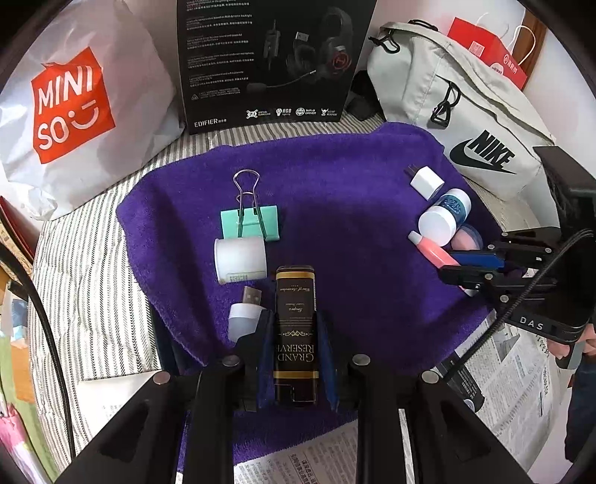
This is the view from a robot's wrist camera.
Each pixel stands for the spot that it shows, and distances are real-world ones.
| Euclidean distance pixel column 304, row 347 to pixel column 121, row 375 | 13cm |
| pixel column 452, row 289 range from camera | 17cm |
| lens-to-pixel column 393, row 350 distance | 14cm |
| pixel column 383, row 73 observed depth | 23cm |
| closer to viewer pixel column 121, row 375 vs pixel column 408, row 242 | pixel column 121, row 375 |
| pixel column 352, row 275 camera range | 17cm |
| pixel column 304, row 347 depth estimate | 11cm |
